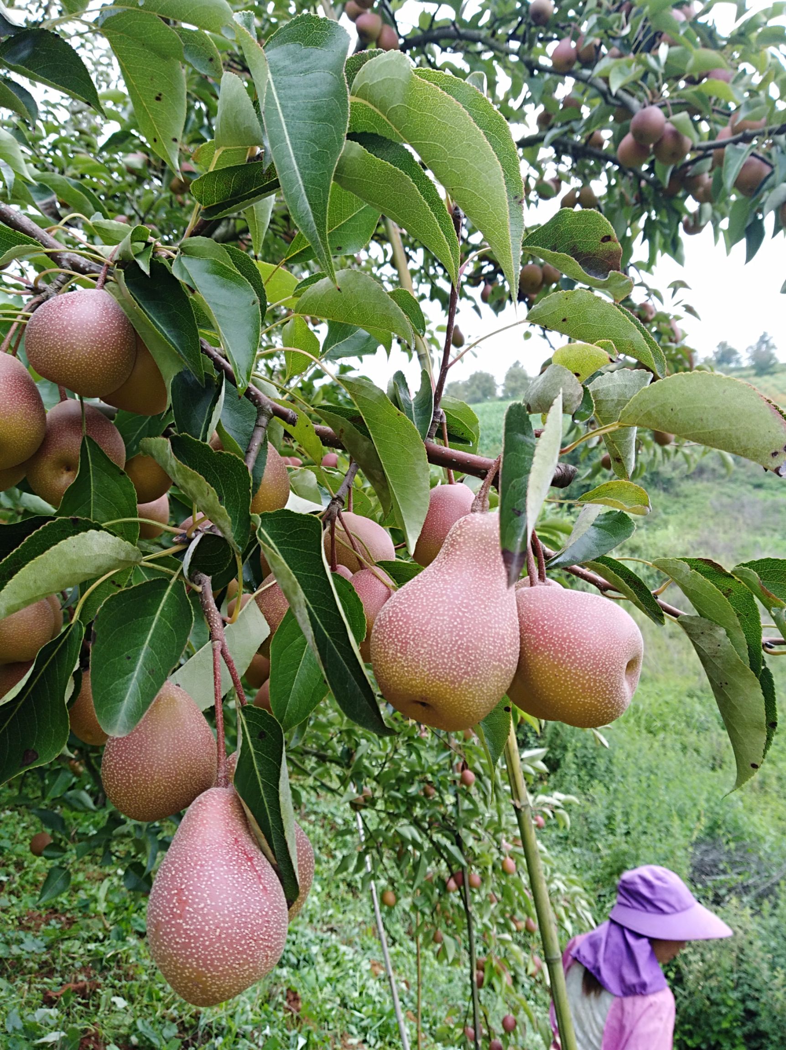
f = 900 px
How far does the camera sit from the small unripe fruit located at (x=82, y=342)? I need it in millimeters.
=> 489 mm
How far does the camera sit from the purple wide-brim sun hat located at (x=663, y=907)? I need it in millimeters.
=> 2105 mm
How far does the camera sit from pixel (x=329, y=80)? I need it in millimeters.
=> 380 mm
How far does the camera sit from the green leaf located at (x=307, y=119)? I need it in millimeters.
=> 373 mm
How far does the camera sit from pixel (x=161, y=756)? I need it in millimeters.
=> 452 mm
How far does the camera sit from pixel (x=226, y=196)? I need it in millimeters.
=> 472 mm
